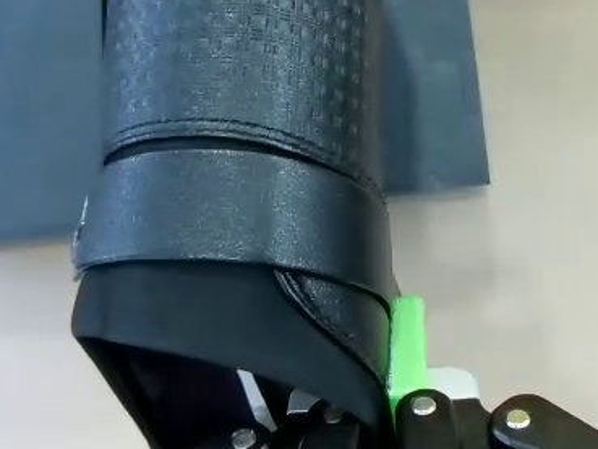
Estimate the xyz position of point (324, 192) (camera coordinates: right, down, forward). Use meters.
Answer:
(0.005, -0.006, 0.104)

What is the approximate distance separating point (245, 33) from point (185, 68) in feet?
0.042

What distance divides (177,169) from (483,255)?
0.984ft

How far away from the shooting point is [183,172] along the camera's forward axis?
98 millimetres

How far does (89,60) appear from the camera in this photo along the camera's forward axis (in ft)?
1.160

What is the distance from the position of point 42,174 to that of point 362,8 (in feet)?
1.022

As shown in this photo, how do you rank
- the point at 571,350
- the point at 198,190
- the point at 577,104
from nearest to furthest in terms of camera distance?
the point at 198,190 → the point at 571,350 → the point at 577,104

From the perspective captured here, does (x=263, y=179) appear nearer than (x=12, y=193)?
Yes

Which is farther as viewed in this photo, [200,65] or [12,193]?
[12,193]

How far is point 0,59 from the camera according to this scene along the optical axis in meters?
0.370

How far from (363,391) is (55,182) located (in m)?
0.320

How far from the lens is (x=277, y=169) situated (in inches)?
3.96

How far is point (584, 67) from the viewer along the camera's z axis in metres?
0.366

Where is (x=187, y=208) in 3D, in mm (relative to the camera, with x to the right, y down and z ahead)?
(-18, -2, 96)

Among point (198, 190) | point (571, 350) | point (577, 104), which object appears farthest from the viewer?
point (577, 104)

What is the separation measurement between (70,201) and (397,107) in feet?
0.707

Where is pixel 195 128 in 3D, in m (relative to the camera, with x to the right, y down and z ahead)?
(-0.018, -0.016, 0.101)

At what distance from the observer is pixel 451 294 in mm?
364

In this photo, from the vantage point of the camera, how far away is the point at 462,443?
97 millimetres

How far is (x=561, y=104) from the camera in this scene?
366 millimetres

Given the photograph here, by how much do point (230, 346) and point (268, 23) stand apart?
58mm

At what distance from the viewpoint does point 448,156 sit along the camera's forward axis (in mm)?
314

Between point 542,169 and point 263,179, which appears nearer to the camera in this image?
point 263,179
